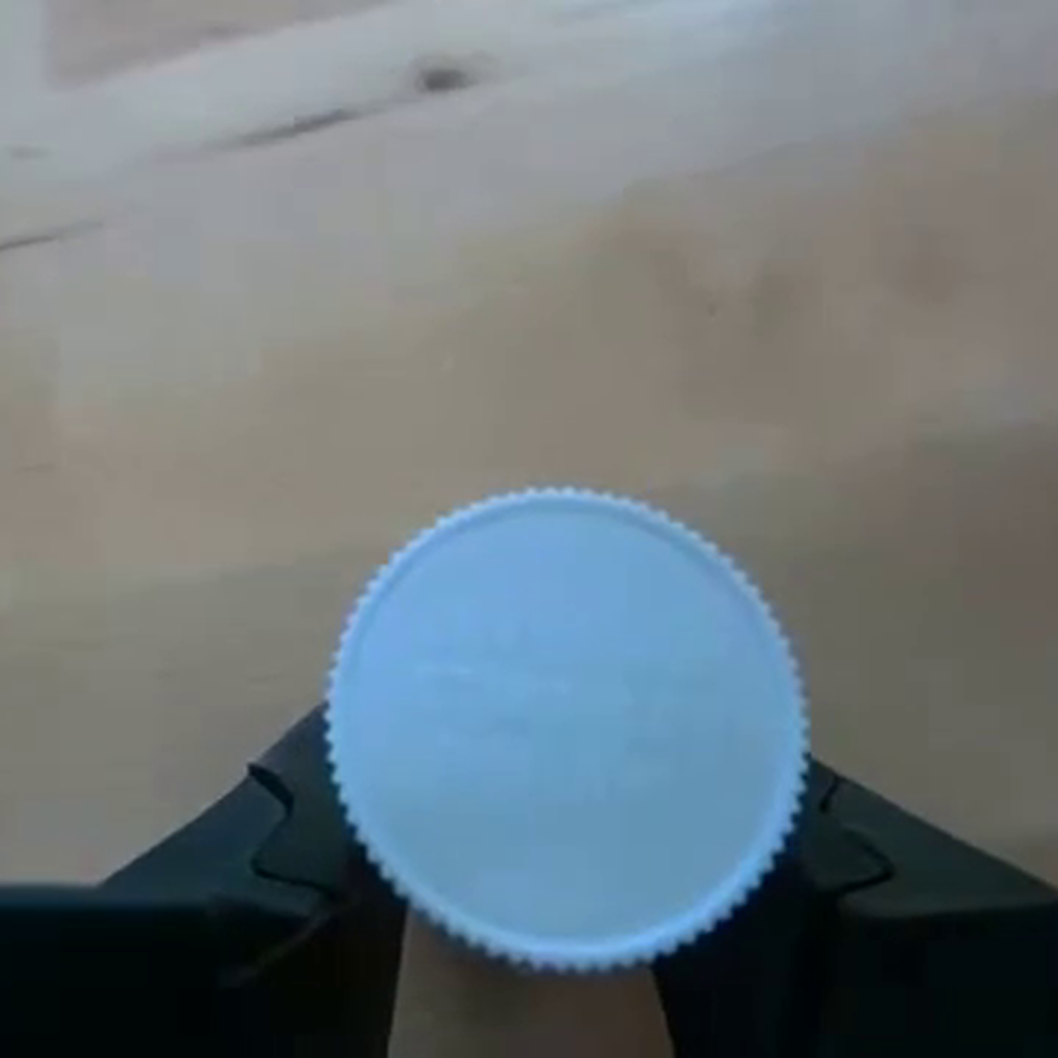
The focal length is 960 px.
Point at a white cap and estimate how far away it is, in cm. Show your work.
Pixel: (568, 709)
Edge pixels: (567, 492), (567, 968)
Span in the image = 968 - 492 = 476 px
Actual span ≈ 3.0 cm
Depth = focal length * actual span / span in the image = 960 * 3.0 / 476 = 6.1 cm
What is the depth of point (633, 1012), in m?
0.101
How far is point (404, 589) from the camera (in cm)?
6.3
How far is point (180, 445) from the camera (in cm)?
13.2
